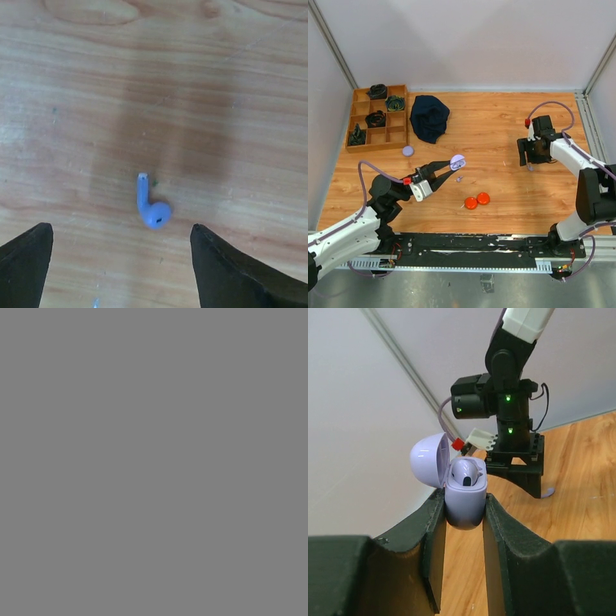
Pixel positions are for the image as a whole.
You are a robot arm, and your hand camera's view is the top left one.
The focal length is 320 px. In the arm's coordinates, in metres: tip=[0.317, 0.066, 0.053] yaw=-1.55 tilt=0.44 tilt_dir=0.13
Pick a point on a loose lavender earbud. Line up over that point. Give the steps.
Loose lavender earbud: pixel (151, 205)
Going straight down, the gripper lands at: (126, 196)
Offset right in the picture ~ 0.015 m
Offset up in the picture ~ -0.004 m
Picture right, in the arm's axes = (cos(yaw), sin(yaw)) = (cos(-1.55), sin(-1.55)) = (0.021, -1.000)
Picture up, in the arm's axes = (-sin(yaw), cos(yaw)) = (1.000, 0.021)
Move = offset right * picture right + offset up * picture up = 0.015 * (0.021, -1.000) + (-0.004) * (1.000, 0.021) = (-0.004, -0.015) m
Goal = tip + move = (0.317, 0.066) + (-0.004, -0.015) = (0.313, 0.051) m
Distance to move = sqrt((-0.004)**2 + (-0.015)**2) = 0.016 m
Lined up to begin with (within 0.02 m)? 0.016 < 0.02, so yes
